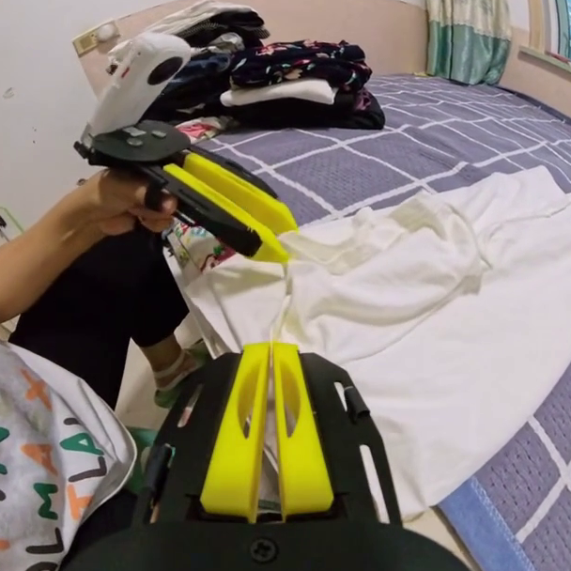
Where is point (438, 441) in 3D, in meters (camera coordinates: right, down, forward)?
(0.138, 0.130, 0.180)

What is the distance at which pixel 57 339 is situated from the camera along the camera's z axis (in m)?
0.36

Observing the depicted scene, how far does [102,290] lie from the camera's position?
458 millimetres

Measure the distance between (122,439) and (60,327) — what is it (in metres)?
0.24

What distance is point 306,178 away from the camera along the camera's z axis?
1.714 ft

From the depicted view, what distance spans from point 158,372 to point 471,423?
0.85 meters

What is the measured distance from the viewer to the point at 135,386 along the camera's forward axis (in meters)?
0.93

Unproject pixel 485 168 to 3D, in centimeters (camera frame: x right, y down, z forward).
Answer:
(48.0, -31.6, 52.0)

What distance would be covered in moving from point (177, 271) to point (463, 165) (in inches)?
27.01

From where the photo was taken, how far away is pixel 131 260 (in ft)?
1.67

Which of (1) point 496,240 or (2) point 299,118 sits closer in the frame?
(1) point 496,240

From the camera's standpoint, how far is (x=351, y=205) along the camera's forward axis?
443 millimetres

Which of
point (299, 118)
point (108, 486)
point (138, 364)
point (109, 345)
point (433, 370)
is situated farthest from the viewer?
point (138, 364)

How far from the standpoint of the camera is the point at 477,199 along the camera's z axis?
1.316 ft

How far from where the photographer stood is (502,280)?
290 millimetres

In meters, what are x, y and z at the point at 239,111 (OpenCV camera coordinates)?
(-0.141, -0.570, 0.767)

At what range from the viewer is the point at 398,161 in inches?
21.69

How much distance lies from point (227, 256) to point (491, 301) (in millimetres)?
370

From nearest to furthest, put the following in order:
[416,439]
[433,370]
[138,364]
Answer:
[416,439] < [433,370] < [138,364]

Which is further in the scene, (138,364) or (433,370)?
(138,364)

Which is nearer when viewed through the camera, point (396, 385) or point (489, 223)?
point (396, 385)

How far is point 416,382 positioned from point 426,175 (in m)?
0.47

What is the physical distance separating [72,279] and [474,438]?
637mm
